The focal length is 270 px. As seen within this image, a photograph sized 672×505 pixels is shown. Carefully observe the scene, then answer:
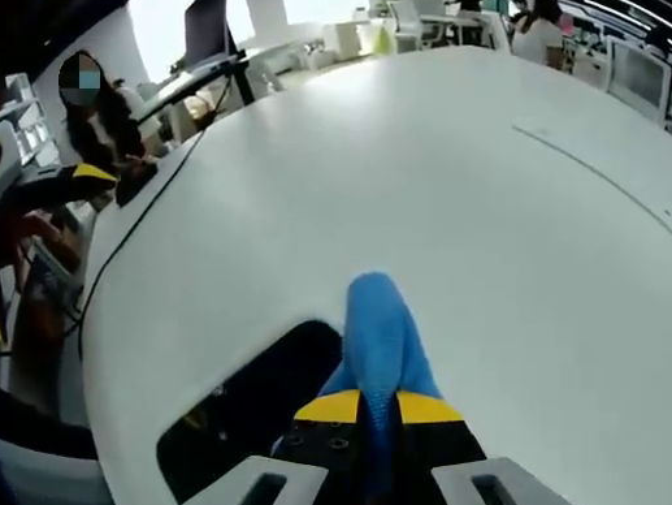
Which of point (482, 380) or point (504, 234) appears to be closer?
point (482, 380)

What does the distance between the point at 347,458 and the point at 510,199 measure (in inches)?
8.66

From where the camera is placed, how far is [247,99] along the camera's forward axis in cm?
72.9

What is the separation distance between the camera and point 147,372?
0.537 feet

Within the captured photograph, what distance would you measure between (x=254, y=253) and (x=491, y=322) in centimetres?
17.7

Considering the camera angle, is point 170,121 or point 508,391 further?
point 170,121

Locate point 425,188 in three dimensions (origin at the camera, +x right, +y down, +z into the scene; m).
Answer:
(0.075, -0.055, 0.219)

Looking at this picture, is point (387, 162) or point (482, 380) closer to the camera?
point (482, 380)

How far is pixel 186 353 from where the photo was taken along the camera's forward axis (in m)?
0.168

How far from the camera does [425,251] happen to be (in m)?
0.179

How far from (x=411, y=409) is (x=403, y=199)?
167 mm

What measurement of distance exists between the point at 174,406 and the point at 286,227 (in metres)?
0.164

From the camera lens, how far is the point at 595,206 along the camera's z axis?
0.557 ft

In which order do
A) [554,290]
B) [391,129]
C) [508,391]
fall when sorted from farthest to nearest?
1. [391,129]
2. [554,290]
3. [508,391]

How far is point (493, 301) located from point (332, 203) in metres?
0.147

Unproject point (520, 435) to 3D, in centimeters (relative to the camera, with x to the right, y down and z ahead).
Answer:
(9.2, 9.2, 9.3)

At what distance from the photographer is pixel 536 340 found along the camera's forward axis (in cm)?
12.2

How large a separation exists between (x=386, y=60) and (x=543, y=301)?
0.679m

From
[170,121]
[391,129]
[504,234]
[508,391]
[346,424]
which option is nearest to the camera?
[346,424]

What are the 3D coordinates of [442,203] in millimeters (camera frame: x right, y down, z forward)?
(84, -40, 205)

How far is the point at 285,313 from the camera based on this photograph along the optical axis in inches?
6.77

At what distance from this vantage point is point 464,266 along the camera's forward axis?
0.165m

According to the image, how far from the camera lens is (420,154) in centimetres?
25.4
